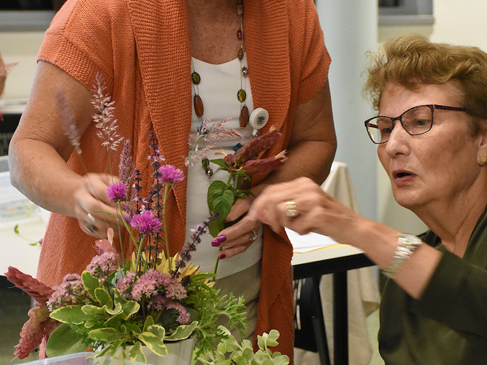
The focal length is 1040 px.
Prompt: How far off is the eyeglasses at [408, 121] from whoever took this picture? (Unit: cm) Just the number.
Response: 158.0

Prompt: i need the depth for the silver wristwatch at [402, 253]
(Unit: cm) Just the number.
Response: 130.0

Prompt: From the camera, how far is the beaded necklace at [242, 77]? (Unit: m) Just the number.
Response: 1.525

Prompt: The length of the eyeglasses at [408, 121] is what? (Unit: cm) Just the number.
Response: 15.2

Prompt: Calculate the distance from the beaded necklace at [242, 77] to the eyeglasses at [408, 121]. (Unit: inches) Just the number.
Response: 10.4

